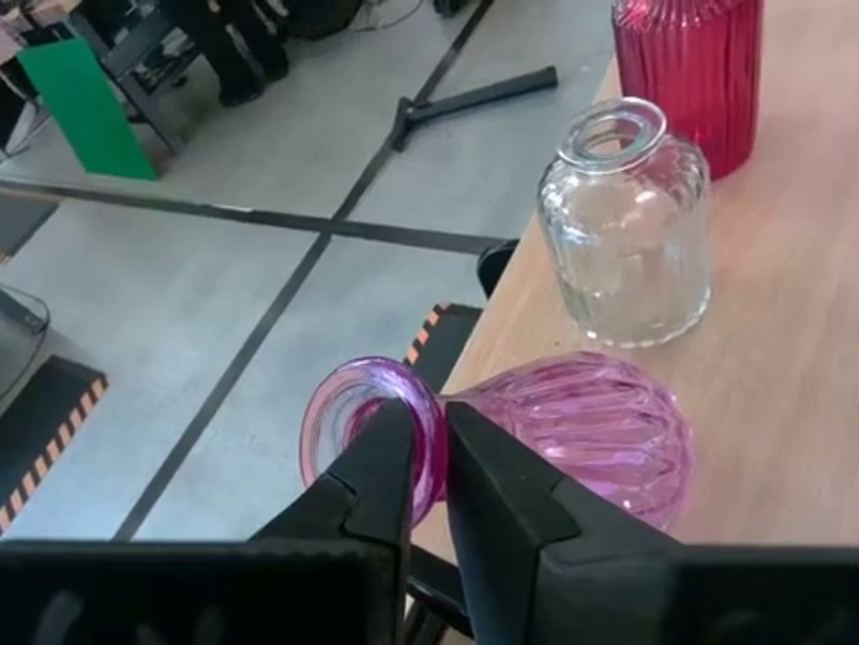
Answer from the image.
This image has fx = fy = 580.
The fingertips would come level with the ribbed red vase seen at column 686, row 38 after a forward move of 16.9 cm.
The lateral move that lines the hand up with the ribbed red vase seen at column 686, row 38 is 11.6 cm to the right.
To face the ribbed red vase seen at column 686, row 38 head-on, the arm should shift in its camera frame up.
